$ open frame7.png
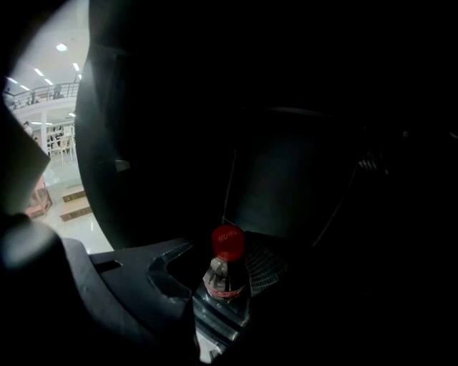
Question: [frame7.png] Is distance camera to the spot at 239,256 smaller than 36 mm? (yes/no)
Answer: No

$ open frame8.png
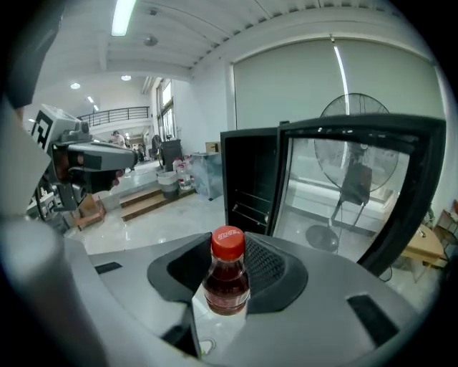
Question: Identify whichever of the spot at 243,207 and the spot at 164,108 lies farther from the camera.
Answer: spot at 164,108

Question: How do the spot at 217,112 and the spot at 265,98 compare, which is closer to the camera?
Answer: spot at 265,98

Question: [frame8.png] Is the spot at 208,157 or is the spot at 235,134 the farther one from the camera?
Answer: spot at 208,157

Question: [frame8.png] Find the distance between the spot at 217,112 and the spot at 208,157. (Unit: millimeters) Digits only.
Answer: 964

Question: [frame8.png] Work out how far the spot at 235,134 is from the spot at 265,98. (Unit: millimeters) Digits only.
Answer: 1467

